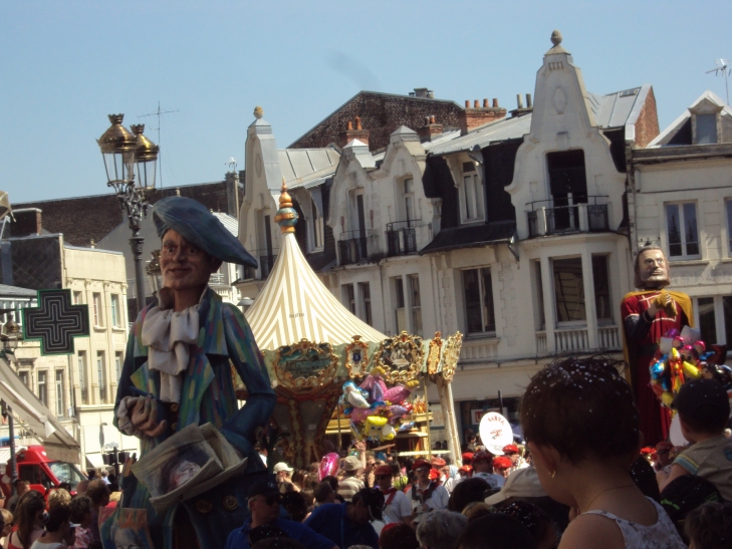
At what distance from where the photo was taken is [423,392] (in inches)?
1232

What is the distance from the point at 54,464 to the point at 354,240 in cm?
1242

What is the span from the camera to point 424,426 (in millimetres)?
27734

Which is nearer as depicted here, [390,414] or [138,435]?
[138,435]

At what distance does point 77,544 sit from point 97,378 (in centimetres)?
4363

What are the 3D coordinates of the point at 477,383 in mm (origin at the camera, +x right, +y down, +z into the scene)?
(3069, 3014, 37780)

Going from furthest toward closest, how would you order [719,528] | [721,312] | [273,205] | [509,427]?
1. [273,205]
2. [721,312]
3. [509,427]
4. [719,528]

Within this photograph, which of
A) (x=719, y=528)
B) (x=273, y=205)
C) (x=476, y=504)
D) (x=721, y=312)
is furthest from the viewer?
(x=273, y=205)

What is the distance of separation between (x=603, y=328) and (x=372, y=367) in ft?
43.4

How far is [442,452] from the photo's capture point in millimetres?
25093

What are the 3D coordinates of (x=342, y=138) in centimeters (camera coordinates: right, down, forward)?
(-81, -477, 4797)

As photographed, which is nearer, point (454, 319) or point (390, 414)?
point (390, 414)

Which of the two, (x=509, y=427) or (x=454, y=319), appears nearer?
(x=509, y=427)

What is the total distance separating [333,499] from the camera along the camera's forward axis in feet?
35.4

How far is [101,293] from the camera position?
53.6m

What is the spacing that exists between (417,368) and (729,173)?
13.2 meters

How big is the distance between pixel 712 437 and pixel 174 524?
2.74 metres

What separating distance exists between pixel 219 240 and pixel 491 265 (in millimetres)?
30865

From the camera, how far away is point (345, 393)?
78.7ft

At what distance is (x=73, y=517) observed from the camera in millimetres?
9555

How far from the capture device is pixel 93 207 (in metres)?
64.6

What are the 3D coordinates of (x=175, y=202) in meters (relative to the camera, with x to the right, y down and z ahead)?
(-1.03, -0.39, 7.40)

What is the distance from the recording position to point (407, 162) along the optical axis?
131 feet
